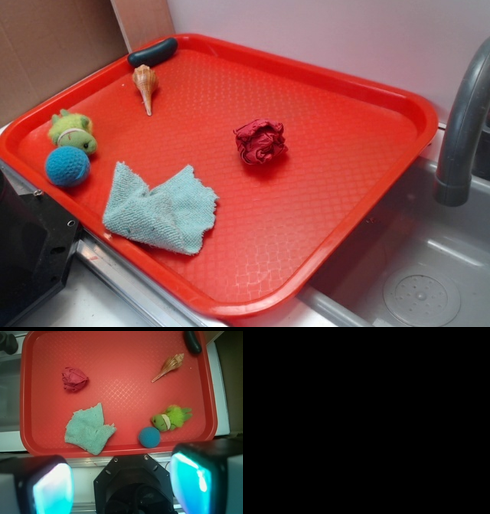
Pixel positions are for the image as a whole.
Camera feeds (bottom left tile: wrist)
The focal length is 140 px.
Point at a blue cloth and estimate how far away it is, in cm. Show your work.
Pixel: (88, 429)
Edges: (78, 445), (102, 411)
Size in the image = √((102 − 78)² + (445 − 411)²) = 42 px
True size ≈ 8.2 cm
Distance = focal length × true size / size in the image = 140 × 8.2 / 42 = 27.3 cm
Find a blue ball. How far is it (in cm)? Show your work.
Pixel: (150, 437)
Edges: (138, 438), (160, 436)
Size in the image = √((160 − 138)² + (438 − 436)²) = 22 px
True size ≈ 4.1 cm
Distance = focal length × true size / size in the image = 140 × 4.1 / 22 = 26.1 cm
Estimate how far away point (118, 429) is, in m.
0.29
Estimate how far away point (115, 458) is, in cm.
27.1
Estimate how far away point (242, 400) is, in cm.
27.1
